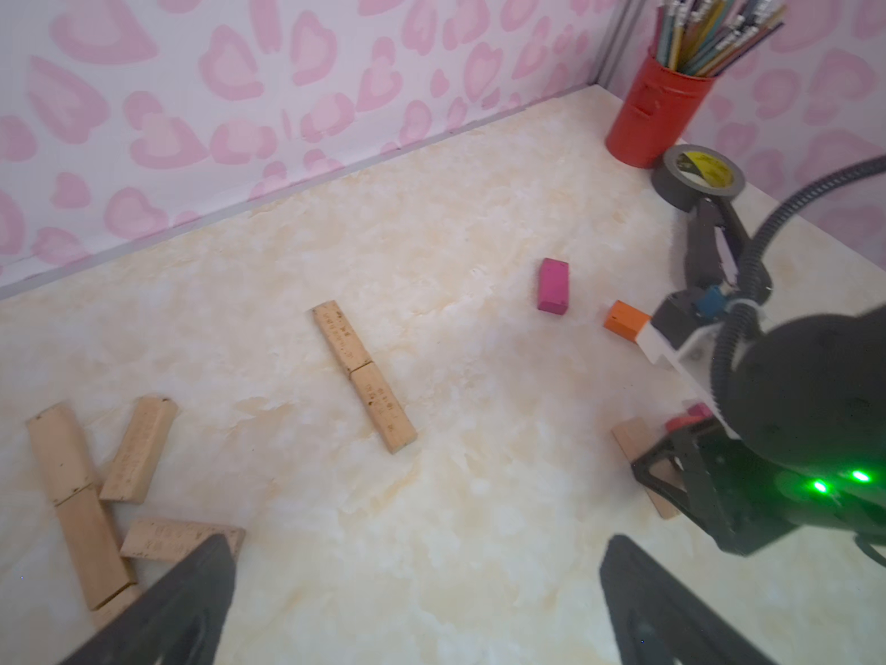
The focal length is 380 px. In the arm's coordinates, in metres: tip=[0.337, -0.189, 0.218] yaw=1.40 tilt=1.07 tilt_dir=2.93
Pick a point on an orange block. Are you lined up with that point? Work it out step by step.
Orange block: pixel (626, 319)
Where the gripper would land if lowered straight down: (393, 594)
Error right in the picture ≈ 0.231 m
Error up in the picture ≈ 0.222 m
Picture right, in the arm's axes = (cos(yaw), sin(yaw)) = (cos(1.40), sin(1.40)) = (0.170, 0.985)
Picture up, in the arm's axes = (-sin(yaw), cos(yaw)) = (-0.985, 0.170)
Move = error right * picture right + error up * picture up = 0.231 * (0.170, 0.985) + 0.222 * (-0.985, 0.170) = (-0.179, 0.265) m
Goal = tip + move = (0.337, -0.189) + (-0.179, 0.265) = (0.158, 0.076) m
Length of the move = sqrt((-0.179)^2 + 0.265^2) = 0.320 m
Lined up (within 0.02 m)? 0.320 >= 0.02, so no
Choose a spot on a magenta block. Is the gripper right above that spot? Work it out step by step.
Magenta block: pixel (555, 270)
Where the gripper would land if lowered straight down: (393, 594)
Error right in the picture ≈ 0.167 m
Error up in the picture ≈ 0.281 m
Picture right, in the arm's axes = (cos(yaw), sin(yaw)) = (cos(1.40), sin(1.40)) = (0.170, 0.985)
Picture up, in the arm's axes = (-sin(yaw), cos(yaw)) = (-0.985, 0.170)
Move = error right * picture right + error up * picture up = 0.167 * (0.170, 0.985) + 0.281 * (-0.985, 0.170) = (-0.248, 0.212) m
Goal = tip + move = (0.337, -0.189) + (-0.248, 0.212) = (0.089, 0.023) m
Length of the move = sqrt((-0.248)^2 + 0.212^2) = 0.326 m
Lined up (within 0.02 m)? 0.326 >= 0.02, so no
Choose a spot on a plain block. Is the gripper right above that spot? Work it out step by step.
Plain block: pixel (56, 435)
Where the gripper would land if lowered straight down: (393, 594)
Error right in the picture ≈ -0.264 m
Error up in the picture ≈ 0.096 m
Picture right, in the arm's axes = (cos(yaw), sin(yaw)) = (cos(1.40), sin(1.40)) = (0.170, 0.985)
Picture up, in the arm's axes = (-sin(yaw), cos(yaw)) = (-0.985, 0.170)
Move = error right * picture right + error up * picture up = -0.264 * (0.170, 0.985) + 0.096 * (-0.985, 0.170) = (-0.139, -0.244) m
Goal = tip + move = (0.337, -0.189) + (-0.139, -0.244) = (0.198, -0.433) m
Length of the move = sqrt((-0.139)^2 + (-0.244)^2) = 0.281 m
Lined up (within 0.02 m)? 0.281 >= 0.02, so no
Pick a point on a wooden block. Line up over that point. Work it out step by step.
Wooden block: pixel (128, 480)
Where the gripper would land if lowered straight down: (393, 594)
Error right in the picture ≈ -0.198 m
Error up in the picture ≈ 0.066 m
Picture right, in the arm's axes = (cos(yaw), sin(yaw)) = (cos(1.40), sin(1.40)) = (0.170, 0.985)
Picture up, in the arm's axes = (-sin(yaw), cos(yaw)) = (-0.985, 0.170)
Move = error right * picture right + error up * picture up = -0.198 * (0.170, 0.985) + 0.066 * (-0.985, 0.170) = (-0.099, -0.184) m
Goal = tip + move = (0.337, -0.189) + (-0.099, -0.184) = (0.238, -0.373) m
Length of the move = sqrt((-0.099)^2 + (-0.184)^2) = 0.209 m
Lined up already (within 0.02 m)? 0.209 >= 0.02, so no
